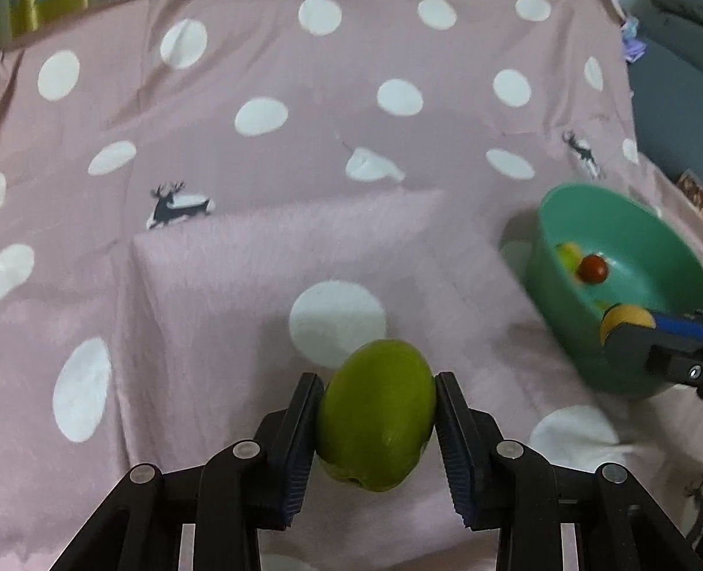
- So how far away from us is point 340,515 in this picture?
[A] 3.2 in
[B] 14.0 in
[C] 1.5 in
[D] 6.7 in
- D
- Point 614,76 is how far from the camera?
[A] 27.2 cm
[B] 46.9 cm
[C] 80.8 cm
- B
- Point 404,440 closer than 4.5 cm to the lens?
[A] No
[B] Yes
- A
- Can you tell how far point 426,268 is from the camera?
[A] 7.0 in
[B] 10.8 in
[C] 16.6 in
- B
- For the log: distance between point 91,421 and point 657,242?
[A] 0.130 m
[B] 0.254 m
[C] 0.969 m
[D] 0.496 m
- D
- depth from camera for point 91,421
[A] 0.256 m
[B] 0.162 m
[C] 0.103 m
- B
